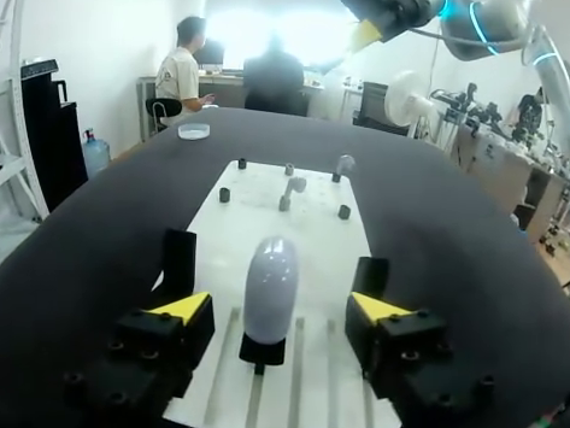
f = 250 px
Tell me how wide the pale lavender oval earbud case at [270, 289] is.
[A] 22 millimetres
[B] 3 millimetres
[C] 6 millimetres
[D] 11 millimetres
[A]
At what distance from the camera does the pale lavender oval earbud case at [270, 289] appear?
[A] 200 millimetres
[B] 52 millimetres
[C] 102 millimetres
[C]
